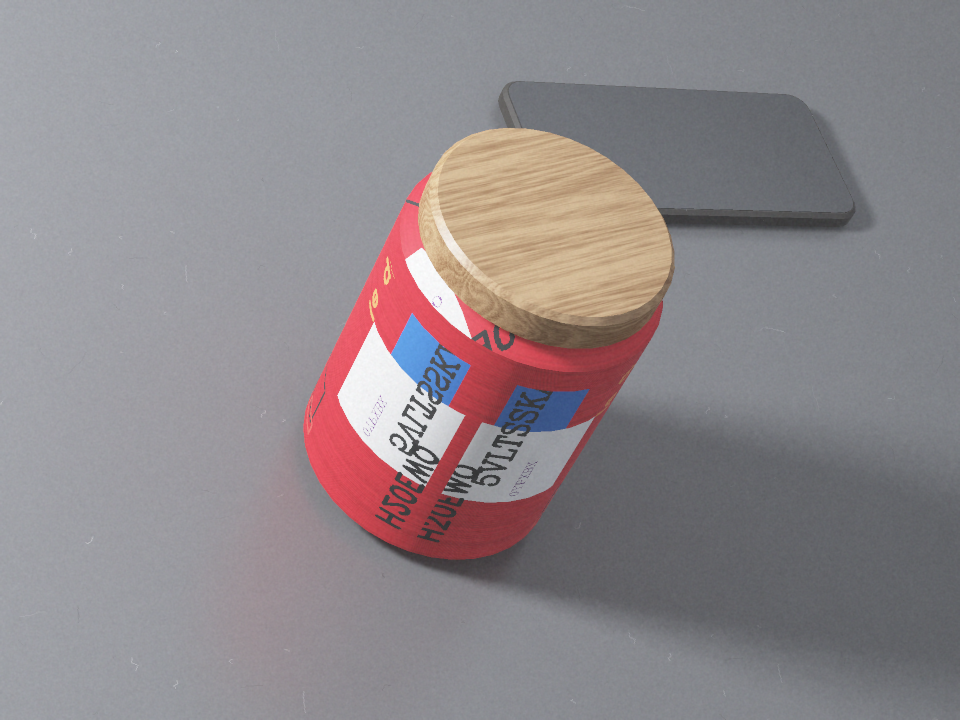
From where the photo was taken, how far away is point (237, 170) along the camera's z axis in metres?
0.96

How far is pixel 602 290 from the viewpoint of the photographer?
31.57 inches

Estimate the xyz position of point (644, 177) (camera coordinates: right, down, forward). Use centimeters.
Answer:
(6.5, -7.2, 103.1)

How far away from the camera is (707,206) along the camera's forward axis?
1033 millimetres

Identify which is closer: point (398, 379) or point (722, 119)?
point (398, 379)

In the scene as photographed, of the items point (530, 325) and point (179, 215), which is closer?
point (530, 325)

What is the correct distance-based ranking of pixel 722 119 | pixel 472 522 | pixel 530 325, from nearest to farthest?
pixel 530 325, pixel 472 522, pixel 722 119

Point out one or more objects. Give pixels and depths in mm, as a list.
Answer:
- jar (488, 342): 797 mm

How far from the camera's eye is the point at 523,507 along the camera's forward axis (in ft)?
2.83

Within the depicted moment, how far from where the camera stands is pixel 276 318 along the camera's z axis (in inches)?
36.37

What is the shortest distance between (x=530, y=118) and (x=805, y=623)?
238mm

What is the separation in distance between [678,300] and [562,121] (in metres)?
0.09

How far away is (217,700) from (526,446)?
126 millimetres

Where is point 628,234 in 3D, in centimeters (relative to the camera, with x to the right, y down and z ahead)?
(4.7, -4.0, 82.3)

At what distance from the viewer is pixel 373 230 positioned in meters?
0.97

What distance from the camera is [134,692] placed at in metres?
0.80

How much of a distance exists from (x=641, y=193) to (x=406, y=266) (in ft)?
0.28

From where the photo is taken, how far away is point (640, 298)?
806mm
